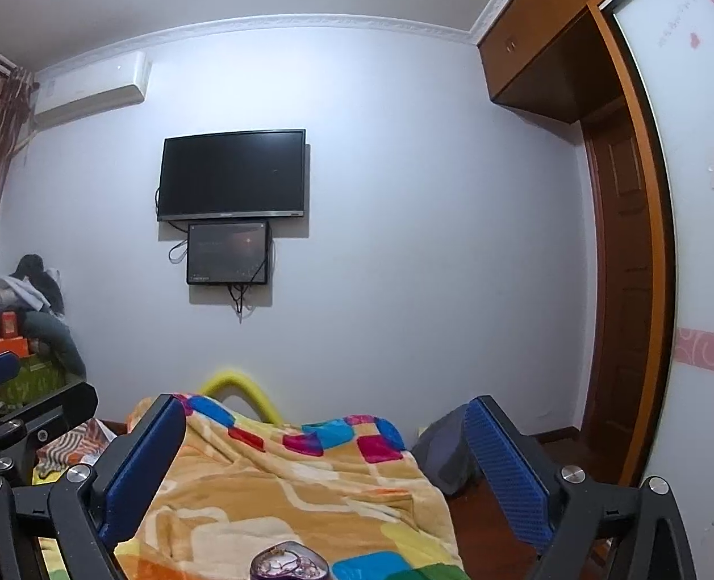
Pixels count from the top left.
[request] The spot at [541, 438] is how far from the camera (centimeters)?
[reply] Somewhere near 180.1 cm.
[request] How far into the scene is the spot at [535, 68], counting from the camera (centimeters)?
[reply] 129.4 cm, roughly.
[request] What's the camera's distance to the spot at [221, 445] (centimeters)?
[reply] 74.5 cm, roughly.
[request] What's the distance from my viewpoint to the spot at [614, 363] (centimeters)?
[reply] I'd estimate 155.8 cm.
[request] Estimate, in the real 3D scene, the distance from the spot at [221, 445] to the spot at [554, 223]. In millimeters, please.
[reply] approx 1968 mm
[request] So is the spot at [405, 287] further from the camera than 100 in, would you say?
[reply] no
